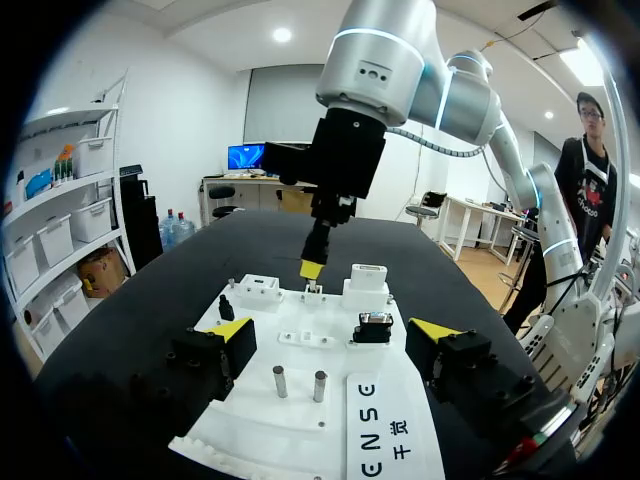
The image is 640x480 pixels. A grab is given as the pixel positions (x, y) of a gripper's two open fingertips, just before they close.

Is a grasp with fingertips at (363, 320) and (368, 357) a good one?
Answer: Yes

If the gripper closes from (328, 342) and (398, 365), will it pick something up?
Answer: No

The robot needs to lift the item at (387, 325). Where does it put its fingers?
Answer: [[337, 344], [393, 326]]

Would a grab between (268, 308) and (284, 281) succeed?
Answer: Yes

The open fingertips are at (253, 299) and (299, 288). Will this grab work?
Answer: No

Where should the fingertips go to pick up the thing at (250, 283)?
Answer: [[238, 304], [281, 280]]

